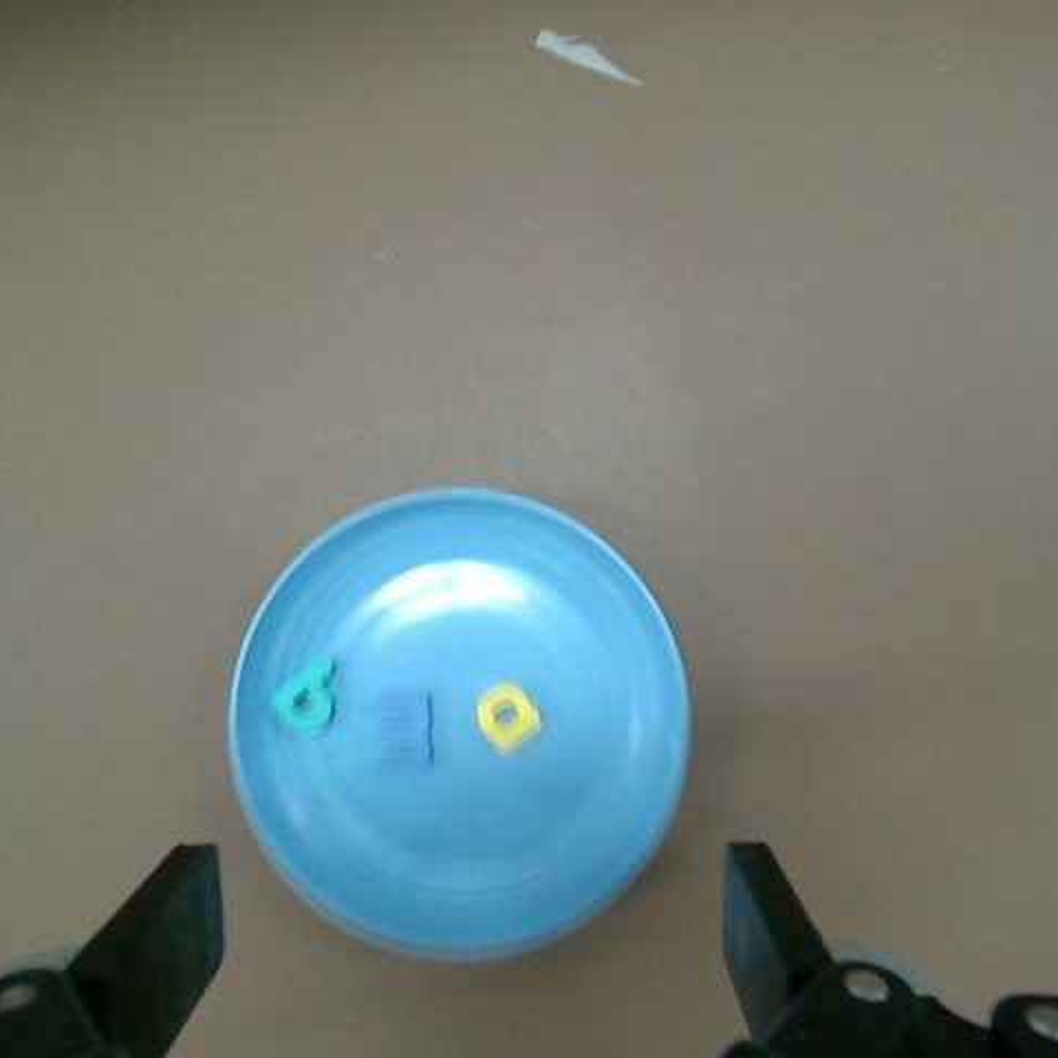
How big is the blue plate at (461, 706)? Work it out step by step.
Real span: about 20.1 cm
Edge pixels: (459, 490), (459, 957)
Span in the image = 957 - 490 = 467 px
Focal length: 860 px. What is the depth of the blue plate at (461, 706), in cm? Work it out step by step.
Depth = focal length * real span / span in the image = 860 * 20.1 / 467 = 37.0 cm
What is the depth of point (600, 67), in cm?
40.9
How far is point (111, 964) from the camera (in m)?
0.113
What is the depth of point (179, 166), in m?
0.408
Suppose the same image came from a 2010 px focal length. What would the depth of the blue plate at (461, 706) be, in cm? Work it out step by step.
Depth = focal length * real span / span in the image = 2010 * 20.1 / 467 = 86.5 cm
